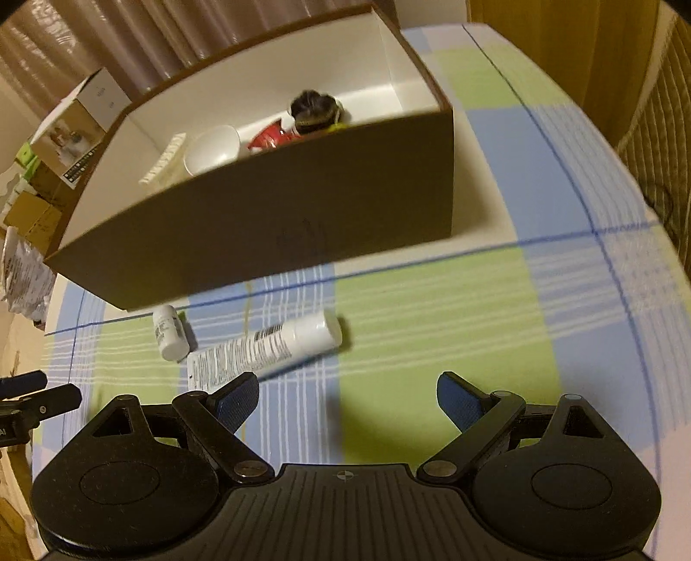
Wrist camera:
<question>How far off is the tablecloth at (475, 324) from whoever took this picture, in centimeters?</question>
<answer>20.6 centimeters</answer>
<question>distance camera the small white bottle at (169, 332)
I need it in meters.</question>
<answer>0.244 meters</answer>
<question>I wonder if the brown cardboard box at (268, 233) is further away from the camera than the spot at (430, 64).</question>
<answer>No</answer>
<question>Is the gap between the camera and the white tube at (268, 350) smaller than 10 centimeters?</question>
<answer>No</answer>
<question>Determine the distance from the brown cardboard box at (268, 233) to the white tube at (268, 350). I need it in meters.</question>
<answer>0.079 meters</answer>
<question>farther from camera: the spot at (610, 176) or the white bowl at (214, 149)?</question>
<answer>The white bowl at (214, 149)</answer>
